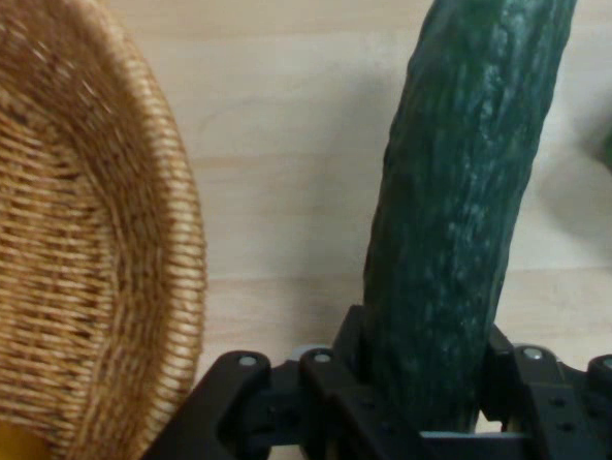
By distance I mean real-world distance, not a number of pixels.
Between pixel 213,85 and pixel 88,13, how far is it? roughly 8.1 centimeters
distance from camera to pixel 120,354? roughly 22.1 centimeters
Tell me which of pixel 88,13 and pixel 56,50 is more distant from the lens. pixel 56,50
How far from the camera would you say pixel 288,304 is? roughly 23.6 centimeters
Please determine how far apart pixel 394,98 and pixel 543,241 are. roughly 7.9 centimeters
From the camera's point of view, is pixel 543,241 more than 50 centimeters away? (Y/N) N
Pixel 56,50 and pixel 288,304: distance? roughly 12.3 centimeters
I need to know if pixel 394,98 is closer than 30 centimeters to the camera. (Y/N) Y
